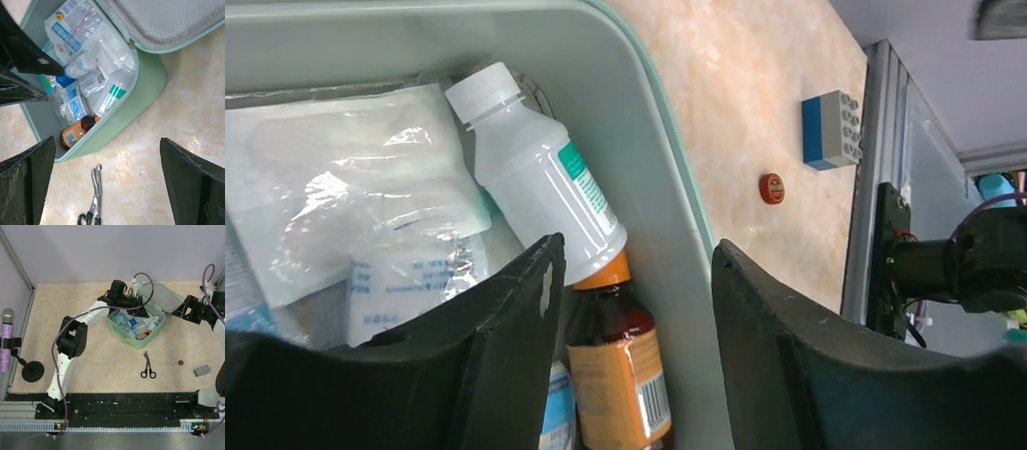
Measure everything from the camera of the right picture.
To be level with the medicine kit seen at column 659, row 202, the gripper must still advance 5.8 cm.
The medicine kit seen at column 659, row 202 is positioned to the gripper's right.
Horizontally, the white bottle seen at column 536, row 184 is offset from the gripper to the left.
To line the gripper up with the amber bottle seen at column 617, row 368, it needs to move 0.8 cm to the left.
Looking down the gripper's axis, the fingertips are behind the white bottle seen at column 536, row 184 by 5.3 cm.
